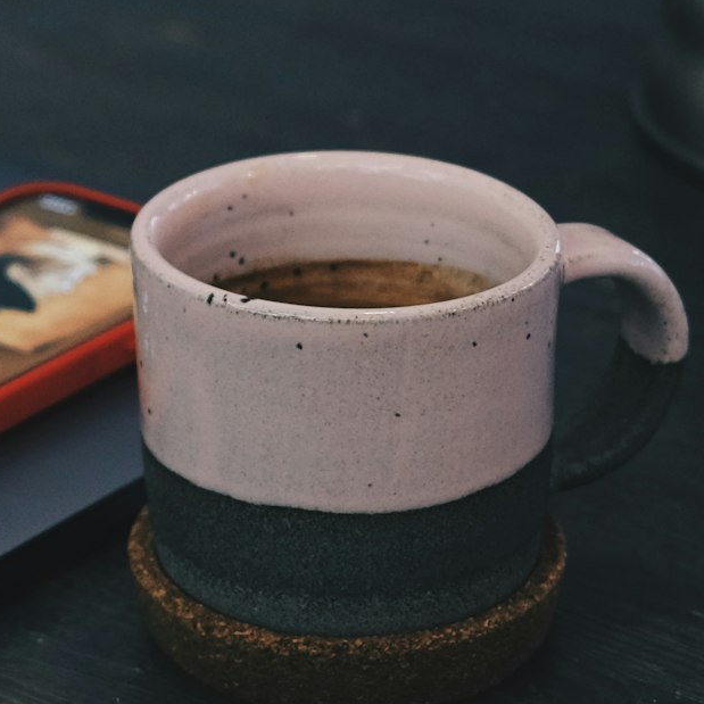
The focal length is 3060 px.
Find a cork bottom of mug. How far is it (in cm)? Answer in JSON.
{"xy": [346, 659], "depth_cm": 59.7}
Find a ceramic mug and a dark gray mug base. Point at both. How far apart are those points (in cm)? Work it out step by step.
Ceramic mug: pixel (372, 392), depth ≈ 57.3 cm
Dark gray mug base: pixel (348, 554), depth ≈ 58.7 cm
Offset in the image plane ≈ 3.2 cm
Depth offset = 58.7 - 57.3 = 1.4 cm
Straight-line distance = sqrt(offset in the image plane^2 + depth offset^2) = sqrt(3.2^2 + 1.4^2) = 3.5 cm
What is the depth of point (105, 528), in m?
0.669
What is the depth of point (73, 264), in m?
0.745
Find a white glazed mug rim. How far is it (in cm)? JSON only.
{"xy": [346, 160], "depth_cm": 62.7}
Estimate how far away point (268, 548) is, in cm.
59.1
